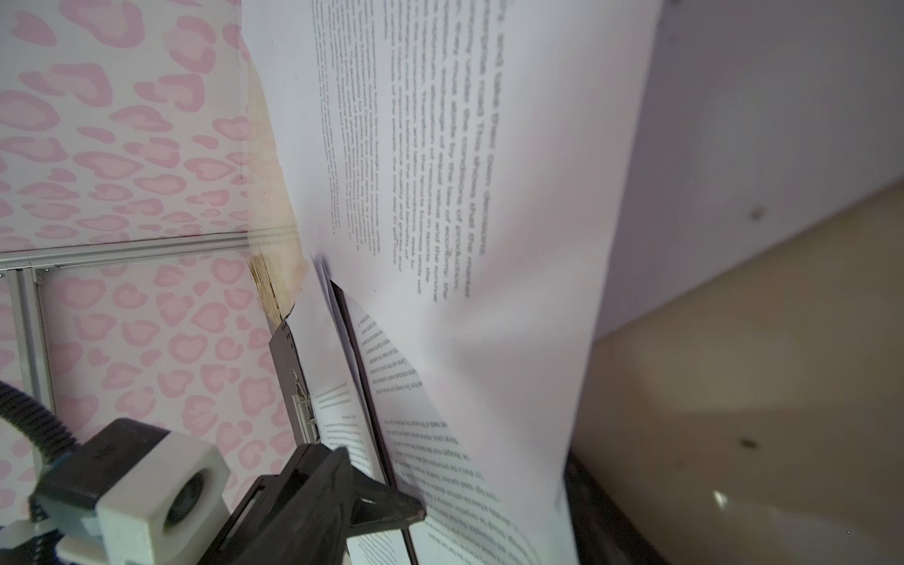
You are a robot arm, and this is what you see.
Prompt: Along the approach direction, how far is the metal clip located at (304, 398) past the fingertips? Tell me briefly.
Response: 23.9 cm.

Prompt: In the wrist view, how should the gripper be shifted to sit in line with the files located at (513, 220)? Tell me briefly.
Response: Go 2.0 cm to the right and 6.2 cm up.

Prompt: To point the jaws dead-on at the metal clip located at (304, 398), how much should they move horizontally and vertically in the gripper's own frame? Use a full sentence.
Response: The gripper should go 18.3 cm to the left and 21.7 cm down.

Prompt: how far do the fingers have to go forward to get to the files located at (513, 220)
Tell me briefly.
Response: 2.7 cm or so.

